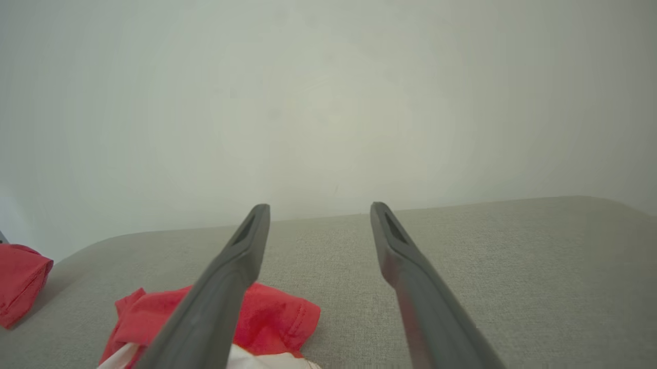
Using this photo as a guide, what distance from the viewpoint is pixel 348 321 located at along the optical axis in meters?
0.238

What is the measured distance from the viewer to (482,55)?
453mm

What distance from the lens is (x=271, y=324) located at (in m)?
0.193

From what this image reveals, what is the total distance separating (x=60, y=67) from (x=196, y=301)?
919 mm

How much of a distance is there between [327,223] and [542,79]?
479mm

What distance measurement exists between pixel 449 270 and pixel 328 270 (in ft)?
0.451

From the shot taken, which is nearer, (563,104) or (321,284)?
(321,284)

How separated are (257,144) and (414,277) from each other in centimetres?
57.3

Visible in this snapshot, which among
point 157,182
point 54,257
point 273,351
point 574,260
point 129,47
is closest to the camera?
point 273,351

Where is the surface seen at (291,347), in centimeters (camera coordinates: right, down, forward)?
(-3.1, 11.7, 20.1)

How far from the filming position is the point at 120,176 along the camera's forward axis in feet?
2.266

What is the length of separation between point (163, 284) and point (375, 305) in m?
0.288

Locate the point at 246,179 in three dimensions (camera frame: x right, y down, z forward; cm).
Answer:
(-21.0, -6.2, 62.7)

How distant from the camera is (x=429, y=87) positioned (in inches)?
19.19

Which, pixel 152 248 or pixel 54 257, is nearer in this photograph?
pixel 152 248

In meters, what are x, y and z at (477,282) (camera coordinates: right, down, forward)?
(0.150, 0.080, 0.252)

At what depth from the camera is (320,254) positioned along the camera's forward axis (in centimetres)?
34.3

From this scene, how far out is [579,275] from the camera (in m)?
0.238

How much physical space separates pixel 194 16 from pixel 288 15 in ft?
0.666

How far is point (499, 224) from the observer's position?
13.46 inches

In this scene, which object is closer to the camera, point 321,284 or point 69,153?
point 321,284

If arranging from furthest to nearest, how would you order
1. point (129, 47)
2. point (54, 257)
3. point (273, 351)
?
point (54, 257) > point (129, 47) > point (273, 351)

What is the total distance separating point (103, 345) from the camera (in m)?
0.256
